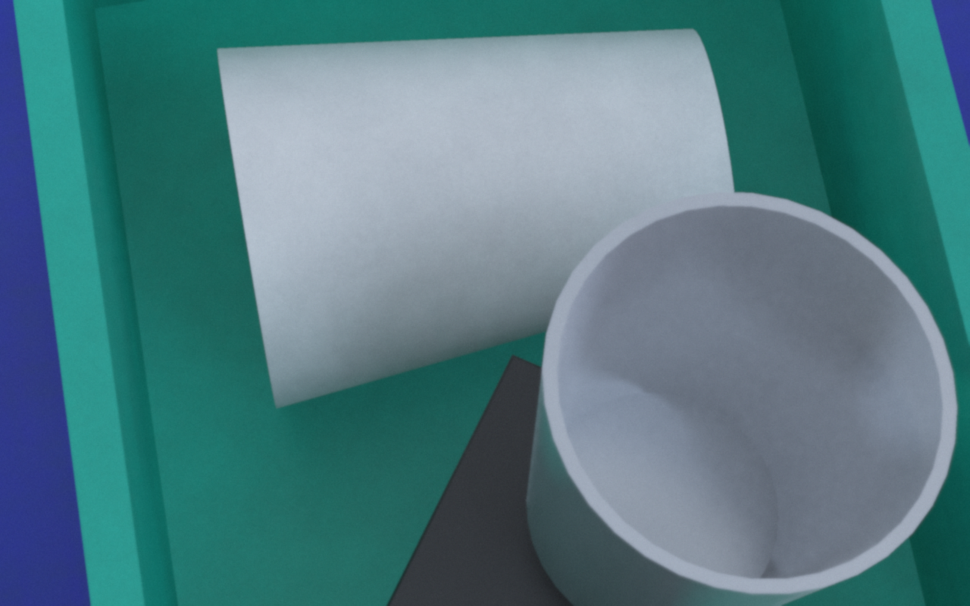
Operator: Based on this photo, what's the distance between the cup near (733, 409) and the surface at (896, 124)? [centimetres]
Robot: Roughly 7.4cm
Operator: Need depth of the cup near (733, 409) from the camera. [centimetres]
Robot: Roughly 70.5cm
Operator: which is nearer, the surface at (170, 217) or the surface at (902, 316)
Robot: The surface at (902, 316)
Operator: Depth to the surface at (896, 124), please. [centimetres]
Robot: Roughly 69.5cm
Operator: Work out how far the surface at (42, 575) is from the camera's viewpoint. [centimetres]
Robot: Roughly 76.4cm
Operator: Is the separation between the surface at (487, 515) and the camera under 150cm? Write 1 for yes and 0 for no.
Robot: 1
